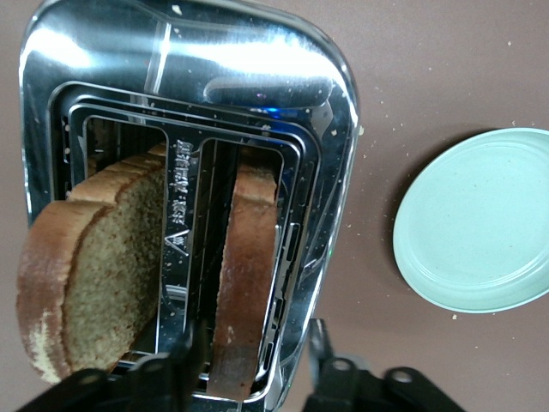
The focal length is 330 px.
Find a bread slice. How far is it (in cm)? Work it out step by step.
Pixel: (249, 253)
Endpoints: (220, 273), (271, 280)
Span in pixels = √((271 - 220)² + (280 - 273)²) = 51 px
Real span ≈ 1.9 cm
Depth = focal length × real span / span in pixels = 330 × 1.9 / 51 = 12.3 cm
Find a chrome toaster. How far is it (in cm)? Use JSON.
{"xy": [208, 77], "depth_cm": 13.3}
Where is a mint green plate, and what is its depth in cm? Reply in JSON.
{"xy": [472, 235], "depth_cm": 34.8}
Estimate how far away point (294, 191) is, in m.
0.152
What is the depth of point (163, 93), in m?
0.136
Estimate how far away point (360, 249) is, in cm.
36.5
